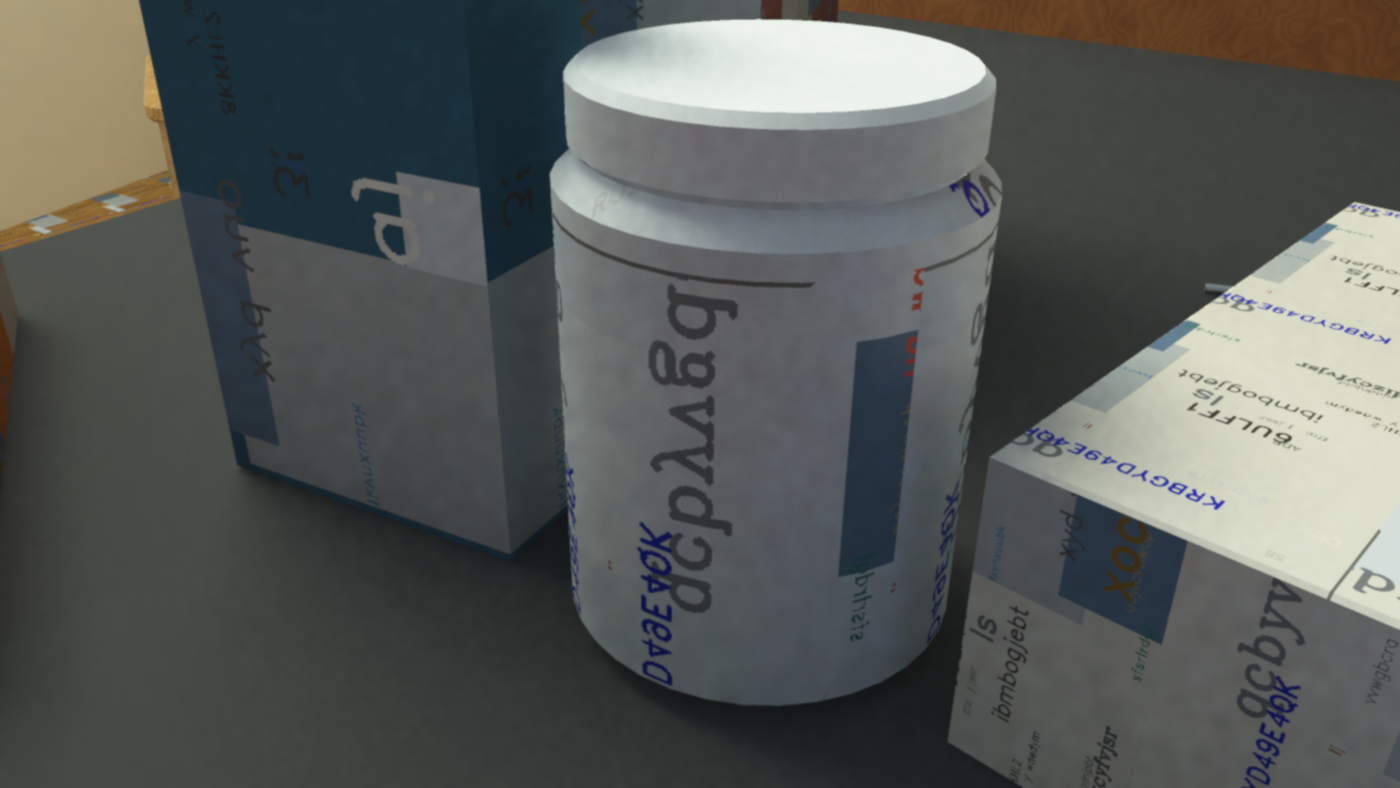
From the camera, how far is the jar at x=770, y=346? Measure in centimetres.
18.3 centimetres
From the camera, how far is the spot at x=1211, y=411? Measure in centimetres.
20.0 centimetres
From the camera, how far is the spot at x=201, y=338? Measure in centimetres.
36.8 centimetres
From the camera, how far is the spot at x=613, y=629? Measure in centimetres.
22.6 centimetres
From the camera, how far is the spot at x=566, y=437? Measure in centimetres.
22.5 centimetres
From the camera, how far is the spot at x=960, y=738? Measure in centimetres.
21.5 centimetres
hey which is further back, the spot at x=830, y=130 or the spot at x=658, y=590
the spot at x=658, y=590
